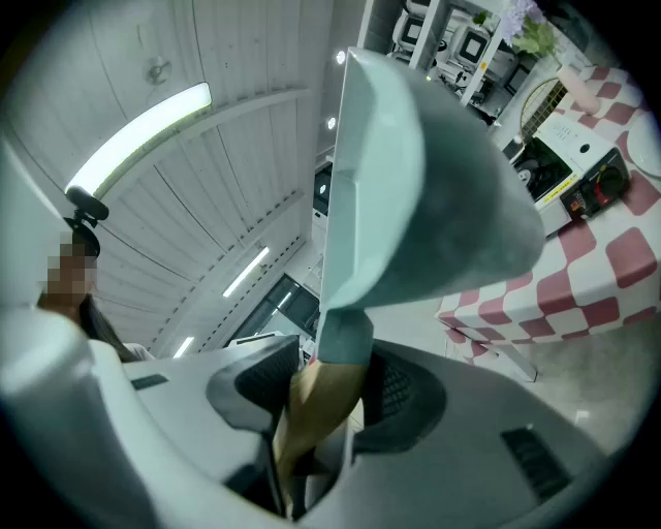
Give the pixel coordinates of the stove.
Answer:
(564, 165)

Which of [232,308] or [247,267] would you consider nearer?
[247,267]

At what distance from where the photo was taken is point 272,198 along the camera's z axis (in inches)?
99.59

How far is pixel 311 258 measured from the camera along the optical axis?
4.43m

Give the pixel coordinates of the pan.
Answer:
(414, 176)

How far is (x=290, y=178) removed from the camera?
2.57 m

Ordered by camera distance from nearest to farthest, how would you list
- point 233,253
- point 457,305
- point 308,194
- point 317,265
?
point 457,305 → point 233,253 → point 308,194 → point 317,265

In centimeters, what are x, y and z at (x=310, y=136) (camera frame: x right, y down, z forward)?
(-31.5, -203.0, 211.0)

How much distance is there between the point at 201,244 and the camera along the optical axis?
5.939 ft

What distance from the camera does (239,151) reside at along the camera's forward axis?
1.47 meters

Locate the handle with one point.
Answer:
(316, 411)

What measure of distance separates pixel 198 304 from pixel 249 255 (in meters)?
1.32

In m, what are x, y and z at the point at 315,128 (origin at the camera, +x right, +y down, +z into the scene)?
(-0.231, -2.152, 2.049)

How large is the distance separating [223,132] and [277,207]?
5.491 ft

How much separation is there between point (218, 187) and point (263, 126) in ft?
3.07

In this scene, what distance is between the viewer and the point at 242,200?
2004mm

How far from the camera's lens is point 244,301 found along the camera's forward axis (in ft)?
12.56

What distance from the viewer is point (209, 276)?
2199 millimetres

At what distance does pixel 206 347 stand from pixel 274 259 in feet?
9.93

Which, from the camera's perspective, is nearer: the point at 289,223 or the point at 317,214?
the point at 289,223
